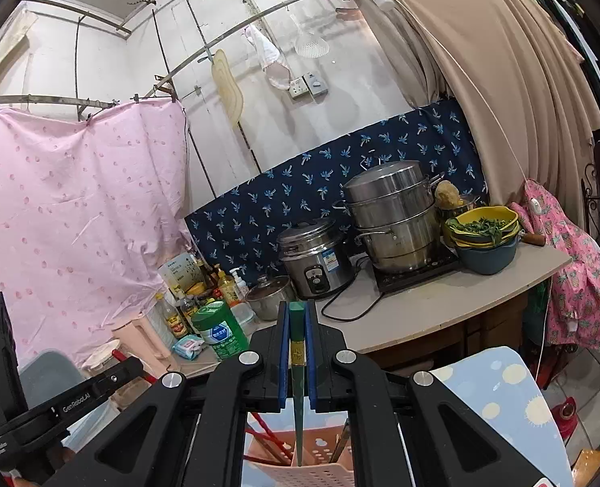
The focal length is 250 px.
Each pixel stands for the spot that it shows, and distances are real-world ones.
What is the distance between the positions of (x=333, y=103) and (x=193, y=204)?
91.3 cm

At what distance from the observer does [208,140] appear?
1.186 m

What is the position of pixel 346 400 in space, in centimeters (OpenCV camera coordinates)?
(1.4, 4.8, 6.4)

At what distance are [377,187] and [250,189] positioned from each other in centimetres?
63.5

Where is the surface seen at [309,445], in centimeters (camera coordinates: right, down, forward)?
(1.5, 30.3, 28.3)

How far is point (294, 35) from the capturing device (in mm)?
953

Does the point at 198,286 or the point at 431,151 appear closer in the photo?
the point at 431,151

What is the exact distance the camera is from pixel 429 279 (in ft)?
2.328

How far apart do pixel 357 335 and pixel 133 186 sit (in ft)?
3.476

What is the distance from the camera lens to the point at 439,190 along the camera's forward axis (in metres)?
0.760

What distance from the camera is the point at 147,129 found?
3.153 ft

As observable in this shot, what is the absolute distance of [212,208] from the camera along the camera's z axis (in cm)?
117.6

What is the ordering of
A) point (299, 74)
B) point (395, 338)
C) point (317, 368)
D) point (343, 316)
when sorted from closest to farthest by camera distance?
point (317, 368) → point (395, 338) → point (343, 316) → point (299, 74)

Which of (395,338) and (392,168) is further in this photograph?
(392,168)

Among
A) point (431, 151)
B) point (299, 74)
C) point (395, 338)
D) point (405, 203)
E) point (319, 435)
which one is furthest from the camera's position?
point (299, 74)

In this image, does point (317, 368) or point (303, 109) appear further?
point (303, 109)

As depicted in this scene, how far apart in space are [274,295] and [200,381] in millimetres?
815

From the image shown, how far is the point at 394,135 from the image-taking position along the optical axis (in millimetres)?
935

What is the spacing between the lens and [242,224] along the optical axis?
1182 mm

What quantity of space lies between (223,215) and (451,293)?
1.026 meters

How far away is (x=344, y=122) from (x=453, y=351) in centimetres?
106.7

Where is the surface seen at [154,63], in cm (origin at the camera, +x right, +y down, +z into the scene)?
(-89.6, -112.1, 103.9)

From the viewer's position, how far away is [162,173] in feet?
3.458
